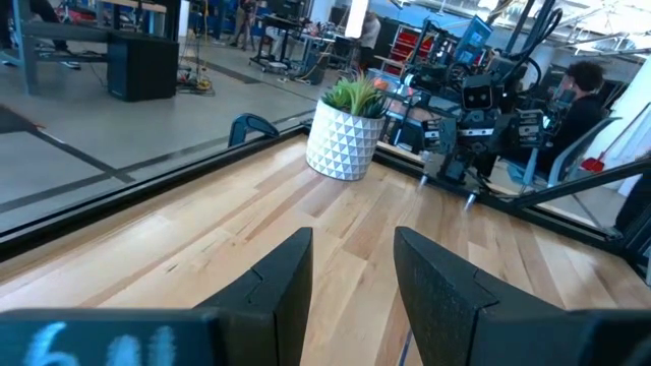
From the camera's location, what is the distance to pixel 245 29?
5314 millimetres

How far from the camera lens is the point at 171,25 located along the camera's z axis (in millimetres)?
3966

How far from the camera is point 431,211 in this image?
2.001 feet

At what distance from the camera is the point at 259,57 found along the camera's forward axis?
542.1 cm

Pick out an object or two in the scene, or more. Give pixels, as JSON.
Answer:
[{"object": "person", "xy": [580, 86]}]

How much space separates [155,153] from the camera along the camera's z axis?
7.991 feet

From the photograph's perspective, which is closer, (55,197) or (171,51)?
(55,197)

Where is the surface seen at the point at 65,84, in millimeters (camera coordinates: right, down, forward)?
(-2547, -983, 3167)

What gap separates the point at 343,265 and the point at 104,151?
2447 millimetres

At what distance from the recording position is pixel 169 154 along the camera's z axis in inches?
98.18

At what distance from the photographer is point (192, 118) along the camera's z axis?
327.3cm

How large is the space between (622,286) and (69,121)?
10.720ft

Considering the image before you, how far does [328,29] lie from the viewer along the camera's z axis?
4919 millimetres

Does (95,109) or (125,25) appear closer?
(95,109)

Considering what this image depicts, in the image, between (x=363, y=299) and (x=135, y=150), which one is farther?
(x=135, y=150)

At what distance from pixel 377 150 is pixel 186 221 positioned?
1.736 ft

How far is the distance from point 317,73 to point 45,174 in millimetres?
4145

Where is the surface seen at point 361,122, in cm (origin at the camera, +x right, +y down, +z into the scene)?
(5.9, -11.1, 57.8)
